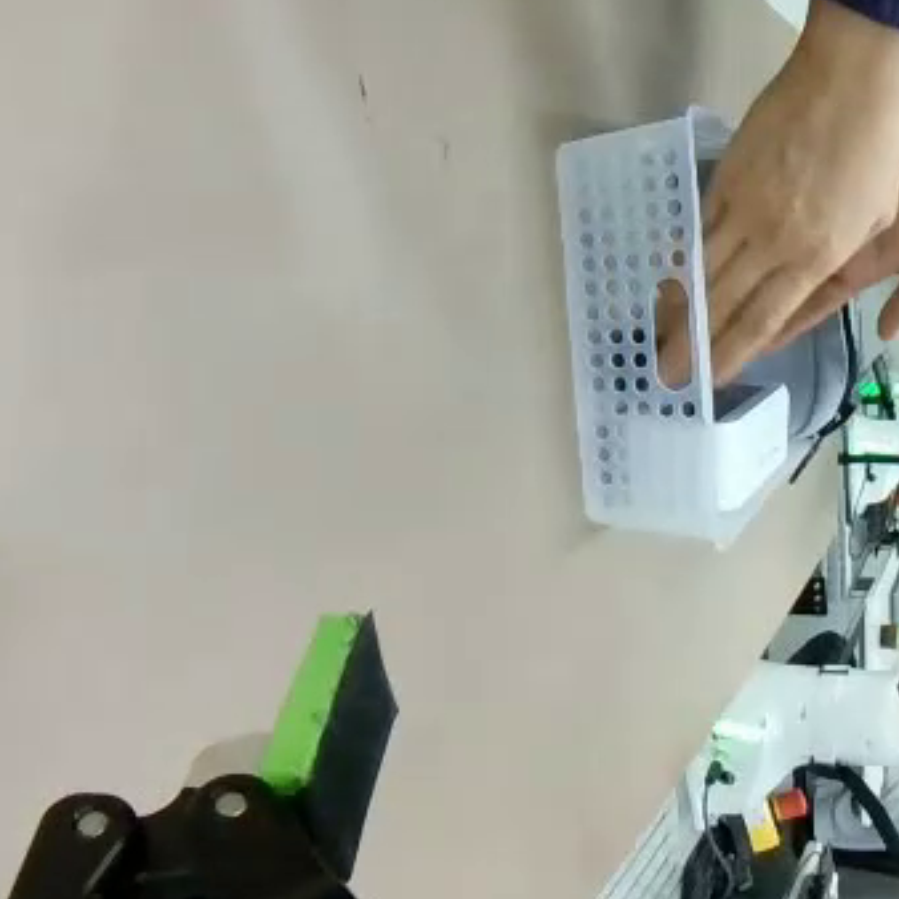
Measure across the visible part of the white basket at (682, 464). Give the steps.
Physical size: about 20.8 cm
Opposite edges: (687, 113), (725, 542)
Apparent size = sqrt((725 - 687)^2 + (542 - 113)^2) = 431 px
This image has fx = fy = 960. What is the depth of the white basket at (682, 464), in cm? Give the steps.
Depth = focal length * physical size / apparent size = 960 * 20.8 / 431 = 46.3 cm
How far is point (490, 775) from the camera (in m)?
0.399
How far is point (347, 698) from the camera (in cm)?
12.0
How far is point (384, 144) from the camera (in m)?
0.346
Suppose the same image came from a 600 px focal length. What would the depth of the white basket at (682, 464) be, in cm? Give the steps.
Depth = focal length * physical size / apparent size = 600 * 20.8 / 431 = 29.0 cm
